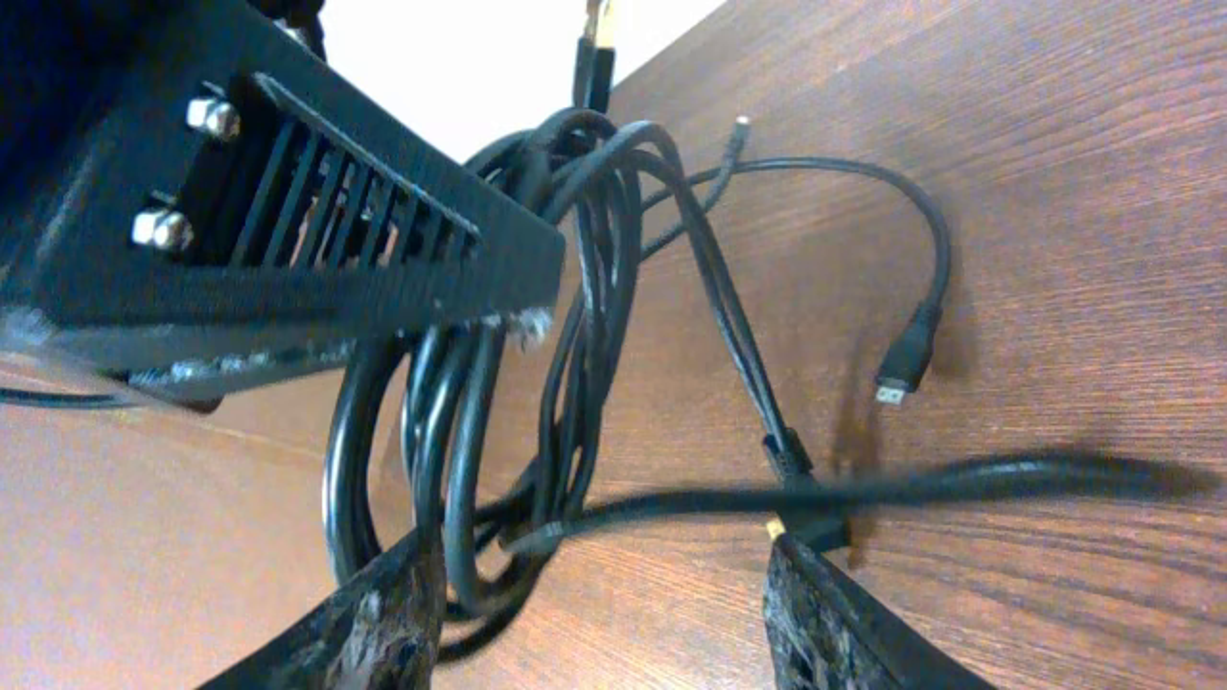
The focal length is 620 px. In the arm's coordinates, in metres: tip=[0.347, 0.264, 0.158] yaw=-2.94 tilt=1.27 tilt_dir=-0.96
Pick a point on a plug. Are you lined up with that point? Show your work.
Plug: at (905, 363)
Going straight down, the gripper lands at: (1074, 679)
Error right in the image ~ -0.013 m
Error up in the image ~ 0.112 m
Image right, in the arm's axes = (cos(yaw), sin(yaw)) = (cos(-2.94), sin(-2.94)) = (-0.980, -0.200)
Image up, in the arm's axes = (-sin(yaw), cos(yaw)) = (0.200, -0.980)
Move = error right * image right + error up * image up = -0.013 * (-0.980, -0.200) + 0.112 * (0.200, -0.980) = (0.035, -0.107) m
Target = tip + move = (0.347, 0.264) + (0.035, -0.107) = (0.382, 0.157) m
Distance to move = sqrt(0.035**2 + (-0.107)**2) = 0.113 m
Lined up (within 0.02 m)? 0.113 >= 0.02, so no
